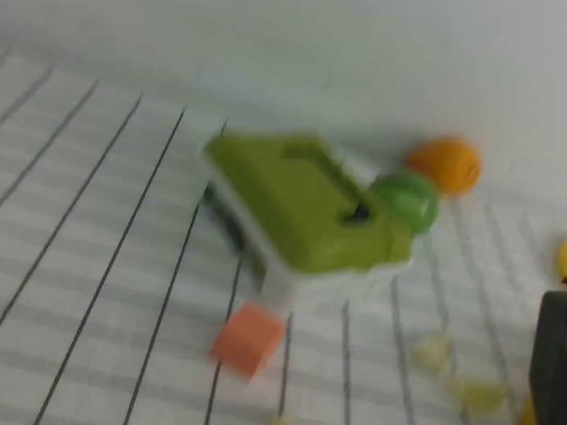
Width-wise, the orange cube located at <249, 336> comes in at 1.3 in.
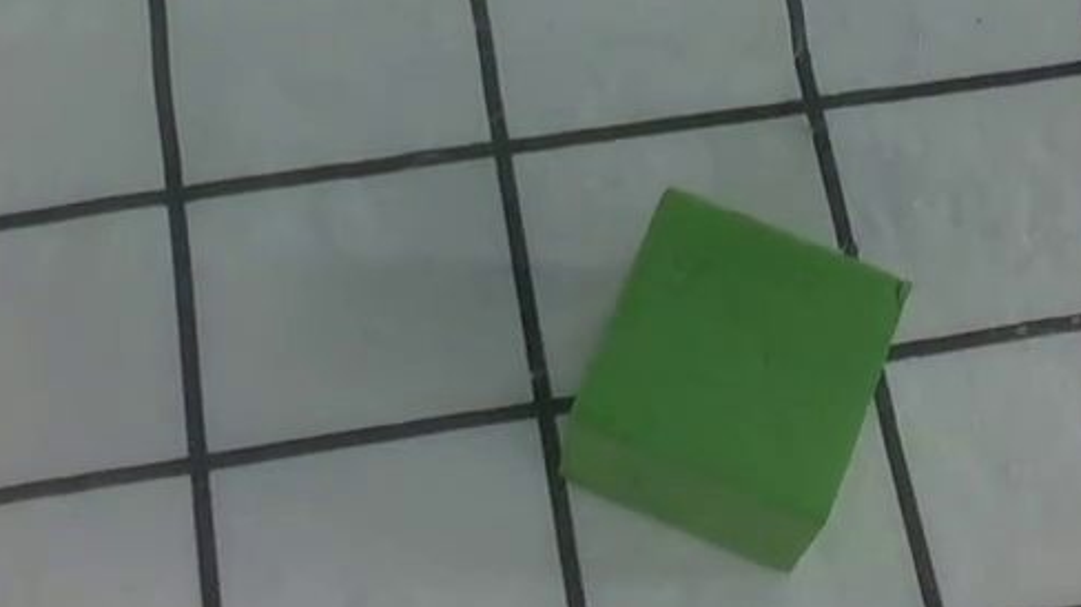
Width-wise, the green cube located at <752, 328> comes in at 1.3 in.
